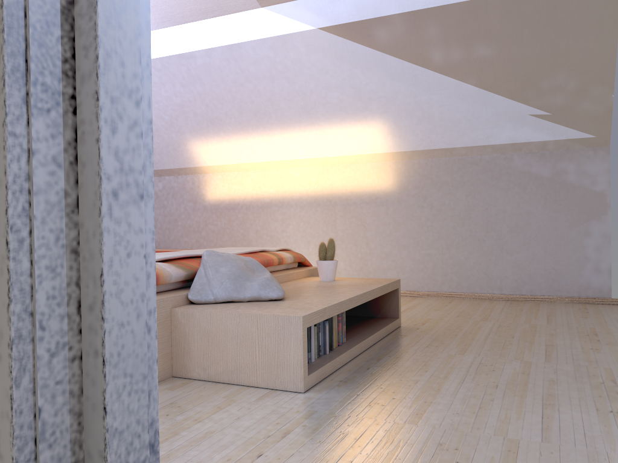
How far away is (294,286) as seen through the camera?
3162 mm

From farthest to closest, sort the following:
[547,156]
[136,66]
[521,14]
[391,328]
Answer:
[547,156] → [521,14] → [391,328] → [136,66]

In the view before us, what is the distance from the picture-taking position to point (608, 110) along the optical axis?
3.98 metres

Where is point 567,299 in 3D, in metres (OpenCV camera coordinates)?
(2.07, 0.55, 4.30)

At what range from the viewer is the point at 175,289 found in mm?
2626

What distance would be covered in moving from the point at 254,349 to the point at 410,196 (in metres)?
2.99

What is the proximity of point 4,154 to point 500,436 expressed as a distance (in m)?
1.59

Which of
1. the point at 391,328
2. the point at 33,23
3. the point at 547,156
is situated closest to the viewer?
the point at 33,23

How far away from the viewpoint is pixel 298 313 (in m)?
2.16

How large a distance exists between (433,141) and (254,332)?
300cm

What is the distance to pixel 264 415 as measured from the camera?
1.87 meters

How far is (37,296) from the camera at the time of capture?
56 centimetres

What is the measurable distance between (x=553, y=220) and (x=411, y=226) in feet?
3.83

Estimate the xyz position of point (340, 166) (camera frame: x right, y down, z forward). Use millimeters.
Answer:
(297, -620, 5114)

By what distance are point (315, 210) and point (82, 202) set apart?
463 centimetres

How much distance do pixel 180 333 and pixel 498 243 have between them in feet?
10.2

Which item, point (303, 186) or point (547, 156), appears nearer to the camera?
point (547, 156)

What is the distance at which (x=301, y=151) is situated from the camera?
202 inches

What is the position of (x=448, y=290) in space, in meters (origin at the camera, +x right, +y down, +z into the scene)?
(1.23, 0.52, 4.71)

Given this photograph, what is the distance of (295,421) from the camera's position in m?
1.81

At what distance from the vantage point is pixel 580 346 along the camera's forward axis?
2807 millimetres

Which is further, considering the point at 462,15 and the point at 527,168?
the point at 527,168

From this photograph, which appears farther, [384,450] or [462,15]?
[462,15]
